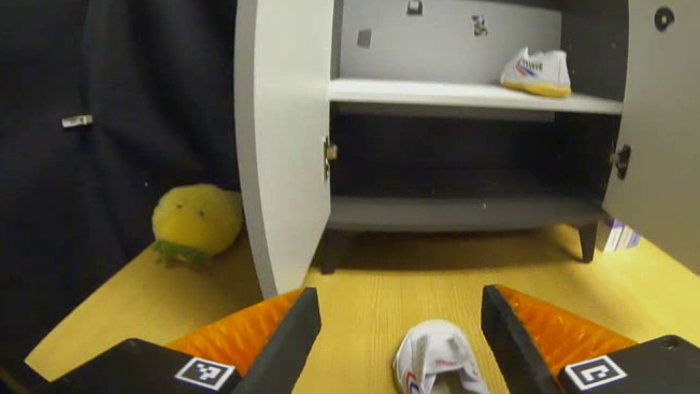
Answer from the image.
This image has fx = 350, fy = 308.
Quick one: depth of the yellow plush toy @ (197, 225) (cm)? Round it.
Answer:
Depth: 58 centimeters.
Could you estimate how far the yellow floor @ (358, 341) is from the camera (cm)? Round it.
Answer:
Roughly 43 centimeters from the viewpoint.
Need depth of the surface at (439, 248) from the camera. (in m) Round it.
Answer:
The depth is 0.63 meters.
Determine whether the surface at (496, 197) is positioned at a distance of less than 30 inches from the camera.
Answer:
Yes
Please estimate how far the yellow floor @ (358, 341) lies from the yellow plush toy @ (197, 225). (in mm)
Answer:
Around 357 millimeters.
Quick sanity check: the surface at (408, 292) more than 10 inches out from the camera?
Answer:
Yes
